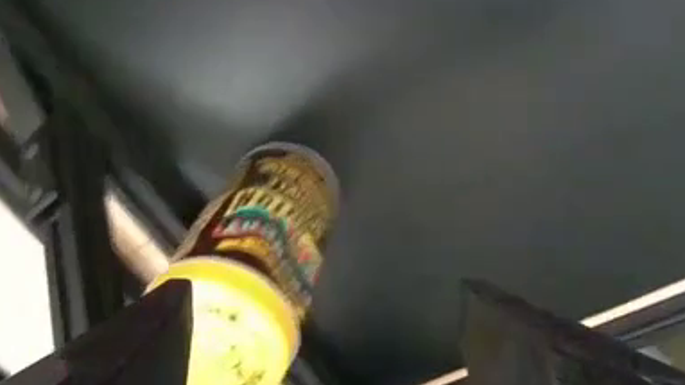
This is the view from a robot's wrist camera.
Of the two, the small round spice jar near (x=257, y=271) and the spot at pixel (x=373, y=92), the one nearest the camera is the small round spice jar near (x=257, y=271).
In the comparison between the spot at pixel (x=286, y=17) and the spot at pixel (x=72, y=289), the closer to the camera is the spot at pixel (x=72, y=289).
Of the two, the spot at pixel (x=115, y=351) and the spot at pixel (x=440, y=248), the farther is the spot at pixel (x=440, y=248).
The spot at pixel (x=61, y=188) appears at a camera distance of 8.2 inches.
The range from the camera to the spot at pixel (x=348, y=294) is 11.3 inches.
